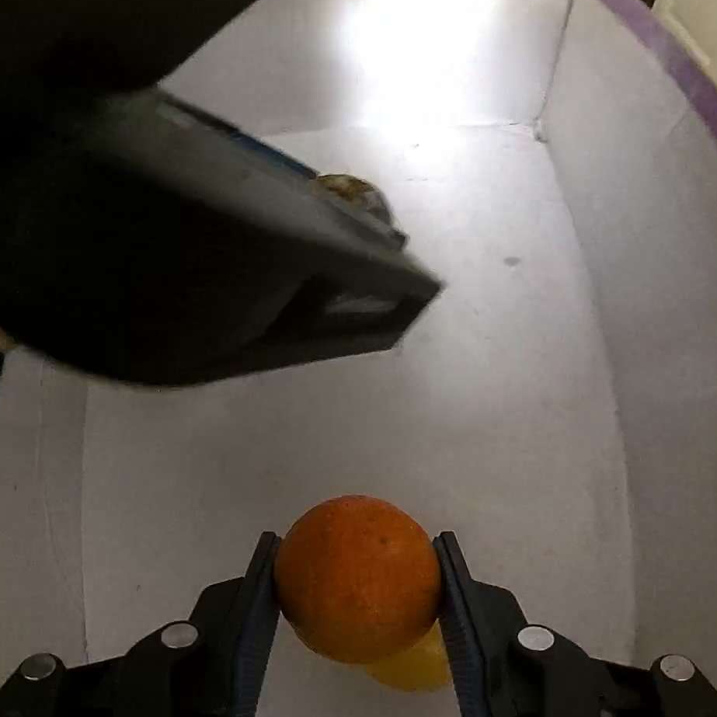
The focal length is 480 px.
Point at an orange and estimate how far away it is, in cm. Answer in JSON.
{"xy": [358, 577], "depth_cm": 9.3}
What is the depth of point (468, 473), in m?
0.184
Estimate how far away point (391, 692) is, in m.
0.170
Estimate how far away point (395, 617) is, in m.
0.092
